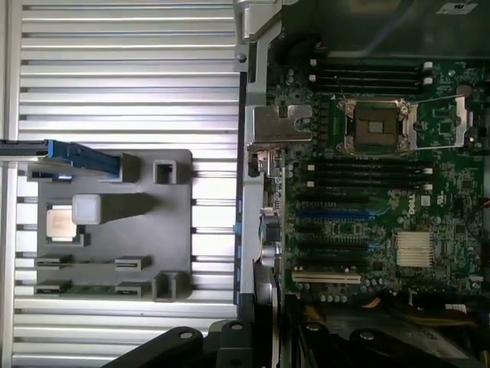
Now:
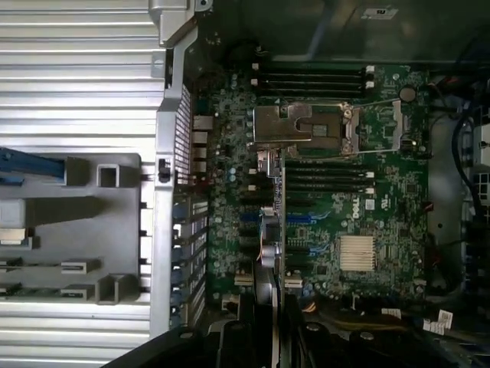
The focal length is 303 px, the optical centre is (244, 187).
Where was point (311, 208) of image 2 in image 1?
[367, 205]
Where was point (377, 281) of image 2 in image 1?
[433, 277]
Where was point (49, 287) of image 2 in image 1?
[99, 284]
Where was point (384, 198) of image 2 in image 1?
[440, 195]
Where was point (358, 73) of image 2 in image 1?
[415, 69]
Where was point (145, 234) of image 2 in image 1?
[196, 232]
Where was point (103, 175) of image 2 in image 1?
[158, 172]
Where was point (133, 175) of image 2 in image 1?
[186, 172]
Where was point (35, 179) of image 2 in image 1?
[87, 175]
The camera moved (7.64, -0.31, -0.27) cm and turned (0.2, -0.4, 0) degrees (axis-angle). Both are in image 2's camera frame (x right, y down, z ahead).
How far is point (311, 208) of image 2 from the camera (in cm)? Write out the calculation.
In image 1: (367, 205)
Lens distortion: small
Corrected for the turn = (367, 205) rotated by (-0.2, 0.4, 0) degrees = (369, 206)
Shift in x = 369 - 311 = 58 px
Pixels from centre = 369 - 244 = 125 px
Depth = (focal length · move right - pixels from centre · move ahead) / shift = (303 · 7.64 - 125 · (-0.27)) / 58 = (2314.92 - (-33.75)) / 58 = 2348.67 / 58 = 40.5 cm
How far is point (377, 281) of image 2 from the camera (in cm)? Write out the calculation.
In image 1: (433, 277)
Lens distortion: small
Corrected for the turn = (433, 277) rotated by (-0.2, 0.4, 0) degrees = (436, 279)
Shift in x = 436 - 377 = 59 px
Pixels from centre = 436 - 244 = 192 px
Depth = (focal length · move right - pixels from centre · move ahead) / shift = (303 · 7.64 - 192 · (-0.27)) / 59 = (2314.92 - (-51.84)) / 59 = 2366.76 / 59 = 40.1 cm
